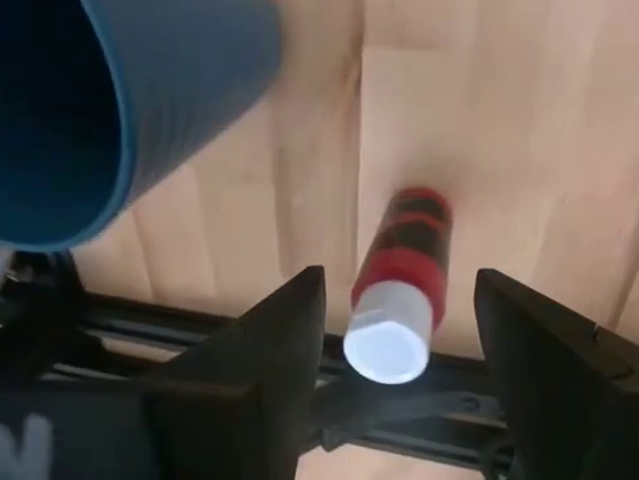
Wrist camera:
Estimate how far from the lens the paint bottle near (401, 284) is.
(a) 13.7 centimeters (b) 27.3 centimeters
a
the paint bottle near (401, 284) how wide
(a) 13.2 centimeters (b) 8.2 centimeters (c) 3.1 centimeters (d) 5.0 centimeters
c
